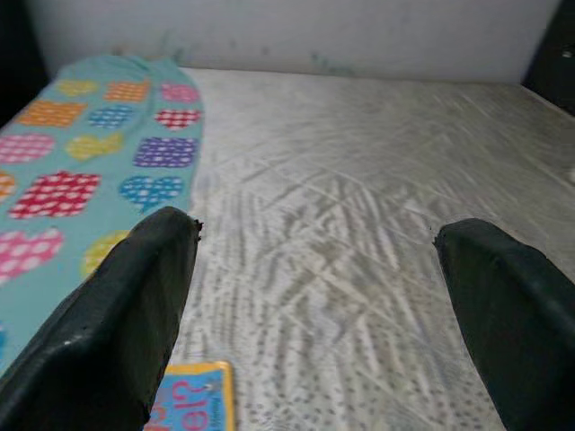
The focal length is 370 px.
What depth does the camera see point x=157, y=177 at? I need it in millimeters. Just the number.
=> 777
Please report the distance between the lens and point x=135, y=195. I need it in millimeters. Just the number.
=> 722
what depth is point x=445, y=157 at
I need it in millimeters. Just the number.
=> 954
